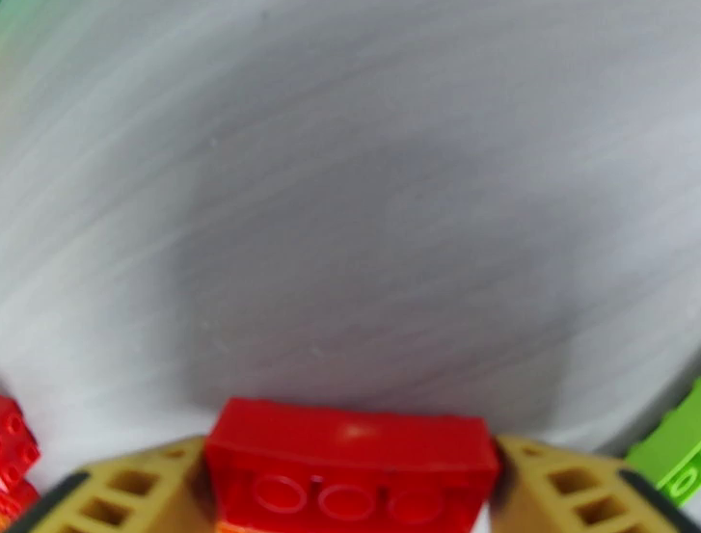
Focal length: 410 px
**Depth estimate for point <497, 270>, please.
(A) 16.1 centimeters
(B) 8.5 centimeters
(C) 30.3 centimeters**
B

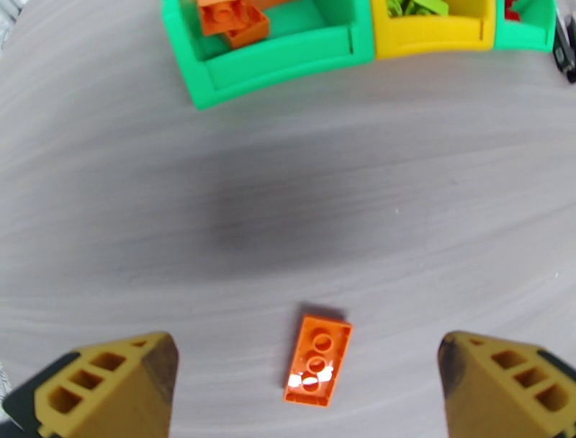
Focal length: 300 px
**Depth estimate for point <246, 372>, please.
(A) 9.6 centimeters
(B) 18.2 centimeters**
B

